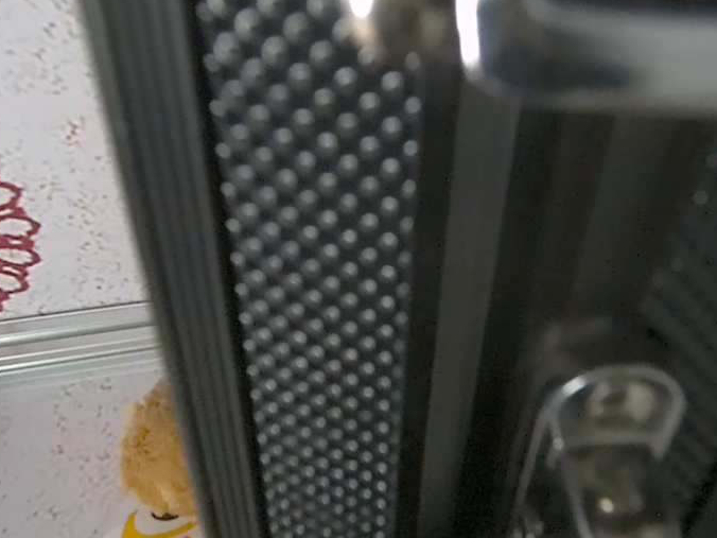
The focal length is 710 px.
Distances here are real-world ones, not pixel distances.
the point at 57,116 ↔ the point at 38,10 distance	0.066m.
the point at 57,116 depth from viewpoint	0.455m.
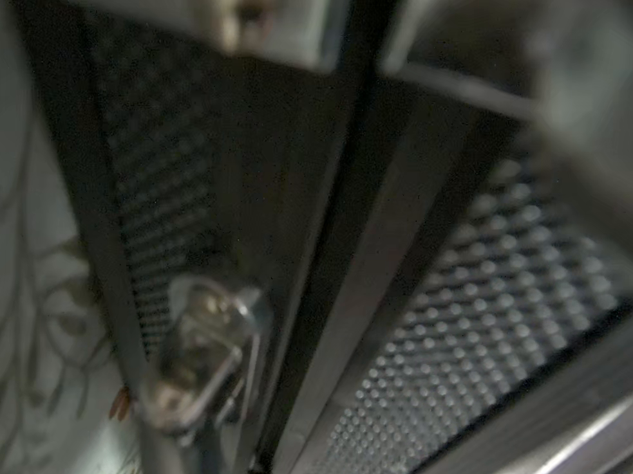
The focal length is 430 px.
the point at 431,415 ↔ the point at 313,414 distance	0.020m.
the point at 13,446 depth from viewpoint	0.058m.
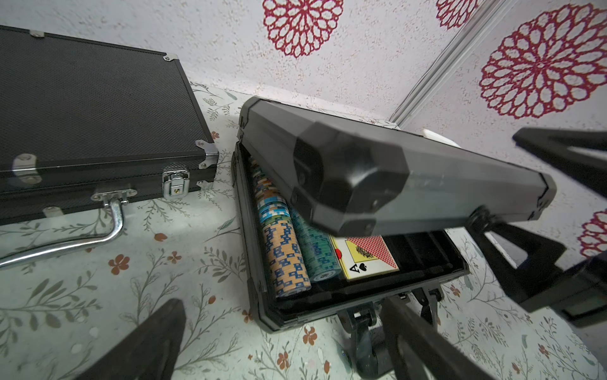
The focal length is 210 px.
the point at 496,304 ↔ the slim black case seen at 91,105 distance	0.613m.
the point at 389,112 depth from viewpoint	0.697m.
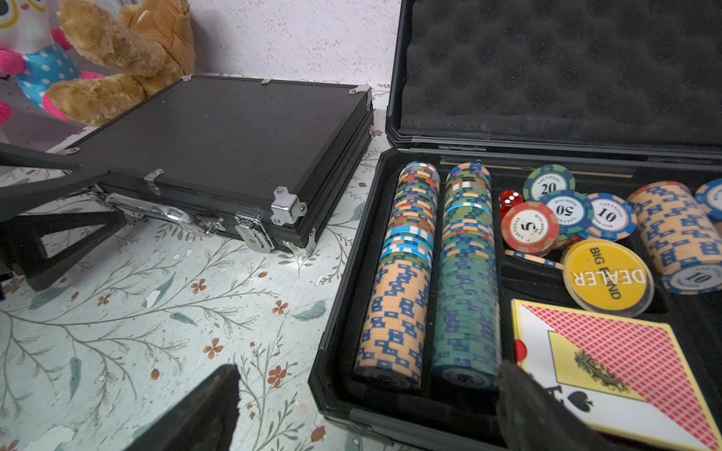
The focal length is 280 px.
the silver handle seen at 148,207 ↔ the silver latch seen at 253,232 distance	0.123m.
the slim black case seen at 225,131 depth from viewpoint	0.309m.
